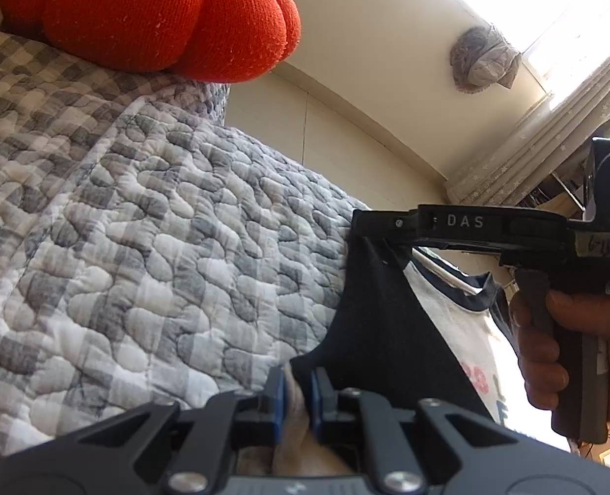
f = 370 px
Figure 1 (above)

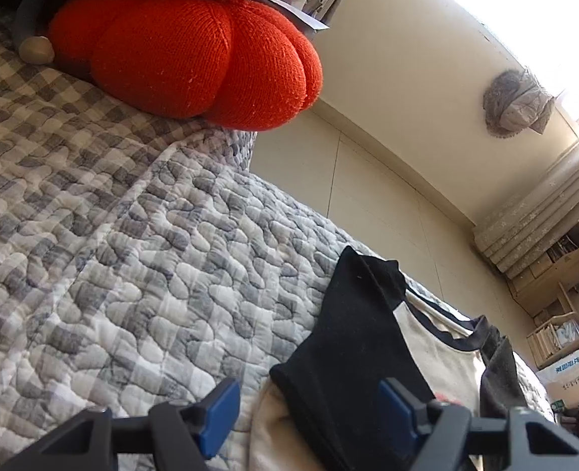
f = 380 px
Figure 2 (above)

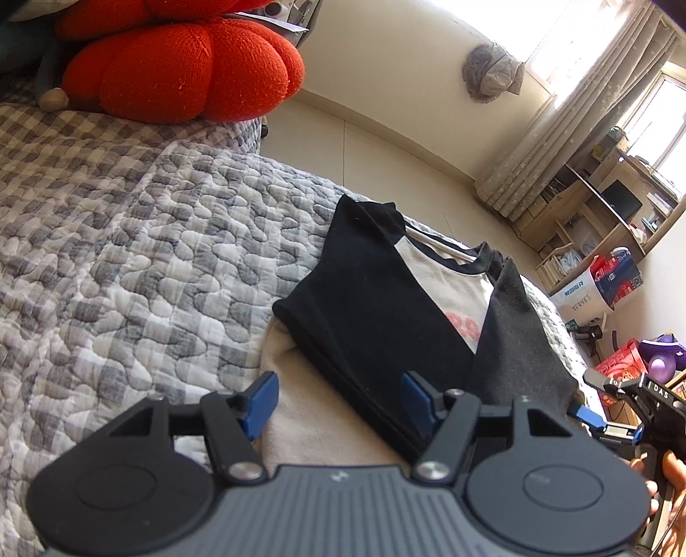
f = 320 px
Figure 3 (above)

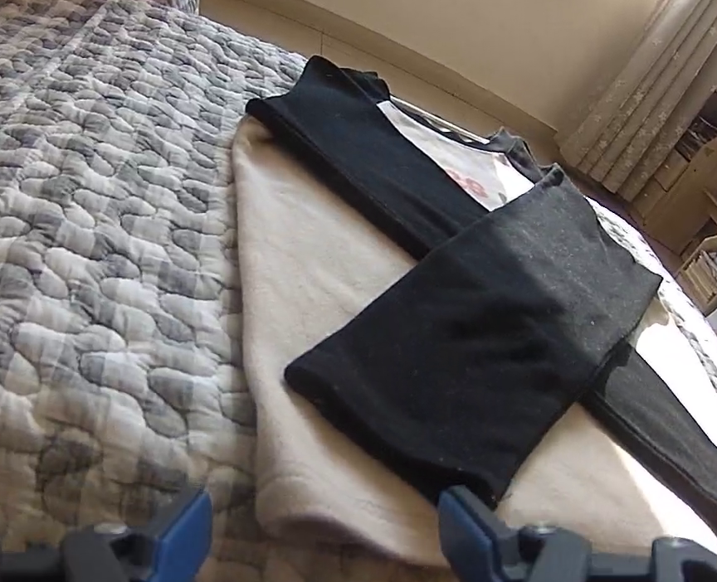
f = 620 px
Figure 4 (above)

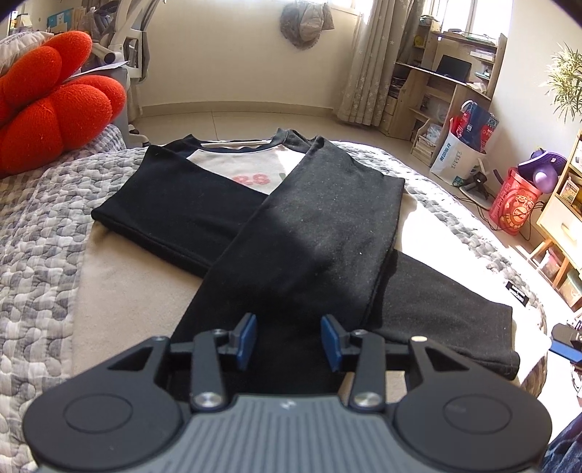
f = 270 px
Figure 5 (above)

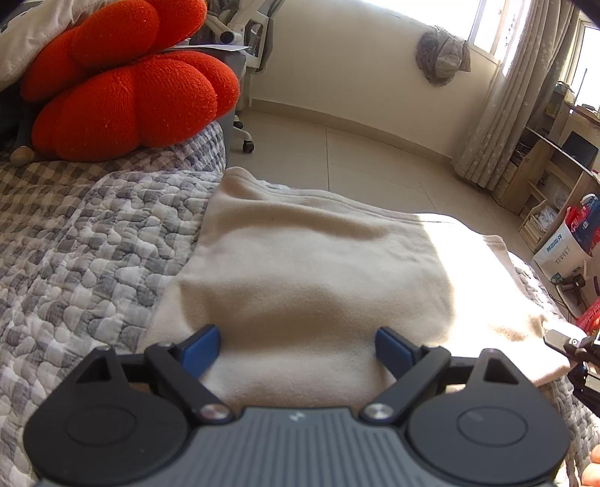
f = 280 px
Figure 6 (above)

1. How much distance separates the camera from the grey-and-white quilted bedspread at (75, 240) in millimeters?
about 179 mm
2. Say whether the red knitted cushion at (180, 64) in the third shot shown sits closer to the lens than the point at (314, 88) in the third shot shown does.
yes
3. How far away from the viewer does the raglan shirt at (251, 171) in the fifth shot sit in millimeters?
about 314 mm
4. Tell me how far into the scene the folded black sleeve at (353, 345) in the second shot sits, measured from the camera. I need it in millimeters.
about 248 mm
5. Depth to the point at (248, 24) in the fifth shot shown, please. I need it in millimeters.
about 1493 mm
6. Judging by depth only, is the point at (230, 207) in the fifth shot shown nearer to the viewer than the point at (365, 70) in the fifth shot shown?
yes
